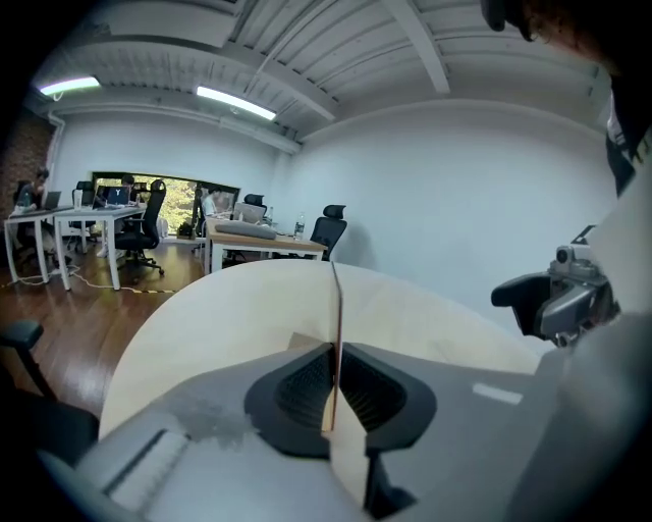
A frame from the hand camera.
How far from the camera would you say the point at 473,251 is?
98.7 cm
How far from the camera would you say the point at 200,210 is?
219.6 cm
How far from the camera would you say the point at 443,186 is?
110.7 cm
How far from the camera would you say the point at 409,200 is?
134.5 cm
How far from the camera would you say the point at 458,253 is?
107.0 cm
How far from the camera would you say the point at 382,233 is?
156.2 cm
